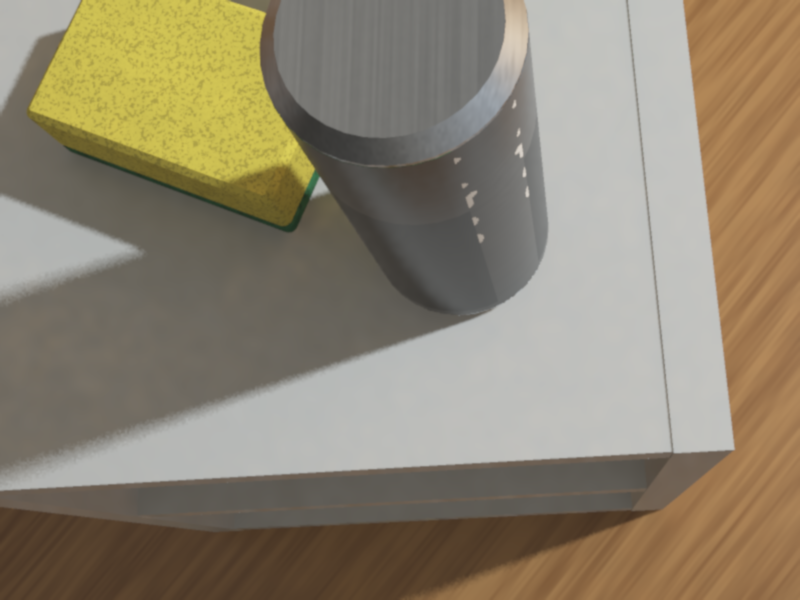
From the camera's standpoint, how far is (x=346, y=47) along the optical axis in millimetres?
213

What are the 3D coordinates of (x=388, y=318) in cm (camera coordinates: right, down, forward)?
(-0.3, 0.6, 33.8)

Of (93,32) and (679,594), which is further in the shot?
(679,594)

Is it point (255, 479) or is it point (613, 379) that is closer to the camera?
point (613, 379)

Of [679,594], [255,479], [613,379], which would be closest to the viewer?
[613,379]

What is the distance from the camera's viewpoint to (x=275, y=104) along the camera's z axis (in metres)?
0.22

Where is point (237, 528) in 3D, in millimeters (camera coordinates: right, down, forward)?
(-90, 126, 616)

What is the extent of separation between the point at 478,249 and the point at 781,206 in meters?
0.41

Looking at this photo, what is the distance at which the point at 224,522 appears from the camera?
0.60 m

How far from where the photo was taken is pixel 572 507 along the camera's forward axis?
588 millimetres

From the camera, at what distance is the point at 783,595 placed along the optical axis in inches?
22.70

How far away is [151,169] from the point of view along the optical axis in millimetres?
340

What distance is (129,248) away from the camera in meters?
0.36

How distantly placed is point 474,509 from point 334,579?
8.9 cm

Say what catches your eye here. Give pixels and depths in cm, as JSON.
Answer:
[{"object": "sponge", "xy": [176, 104], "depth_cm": 33.2}]

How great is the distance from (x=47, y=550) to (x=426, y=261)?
1.487 ft

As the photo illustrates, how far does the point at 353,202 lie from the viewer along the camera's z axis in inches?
9.51

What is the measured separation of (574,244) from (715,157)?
1.100 feet
